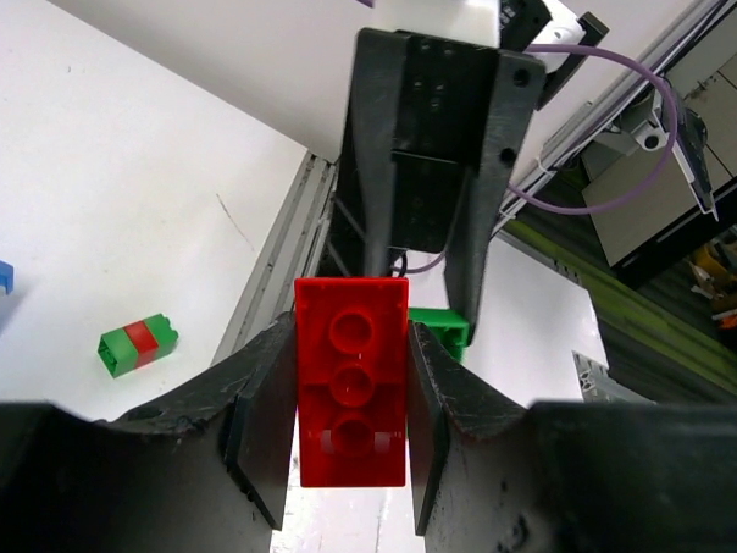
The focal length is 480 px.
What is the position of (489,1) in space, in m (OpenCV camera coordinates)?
(0.053, -0.119, 0.205)

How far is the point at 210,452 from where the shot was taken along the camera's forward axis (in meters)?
0.067

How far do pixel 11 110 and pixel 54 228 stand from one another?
18.1 centimetres

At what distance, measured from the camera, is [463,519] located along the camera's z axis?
0.062 meters

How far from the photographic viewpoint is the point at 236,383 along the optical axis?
9.1cm

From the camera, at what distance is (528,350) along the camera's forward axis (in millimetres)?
795

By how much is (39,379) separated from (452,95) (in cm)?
40.6

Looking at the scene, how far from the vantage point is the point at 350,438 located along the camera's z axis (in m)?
0.142

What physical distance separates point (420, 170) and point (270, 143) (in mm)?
599

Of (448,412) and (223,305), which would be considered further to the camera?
(223,305)

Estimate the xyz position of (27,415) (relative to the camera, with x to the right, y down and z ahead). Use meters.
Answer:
(-0.026, 0.011, 0.037)

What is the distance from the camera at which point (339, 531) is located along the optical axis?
456 millimetres

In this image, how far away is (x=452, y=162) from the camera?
0.736 ft

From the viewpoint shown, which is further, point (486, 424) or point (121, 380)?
point (121, 380)

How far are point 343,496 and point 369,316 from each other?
1.322ft

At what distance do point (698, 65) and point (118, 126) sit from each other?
4214 millimetres

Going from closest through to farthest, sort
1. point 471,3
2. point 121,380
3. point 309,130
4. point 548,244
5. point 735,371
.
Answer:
point 471,3, point 121,380, point 309,130, point 548,244, point 735,371

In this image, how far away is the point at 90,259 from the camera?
1.619ft

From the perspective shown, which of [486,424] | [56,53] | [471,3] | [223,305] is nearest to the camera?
[486,424]

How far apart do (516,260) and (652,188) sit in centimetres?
317.6

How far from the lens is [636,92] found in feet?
2.278

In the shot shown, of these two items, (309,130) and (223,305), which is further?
(309,130)

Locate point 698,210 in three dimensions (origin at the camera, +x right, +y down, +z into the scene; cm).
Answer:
(218.7, -43.7, 312.4)
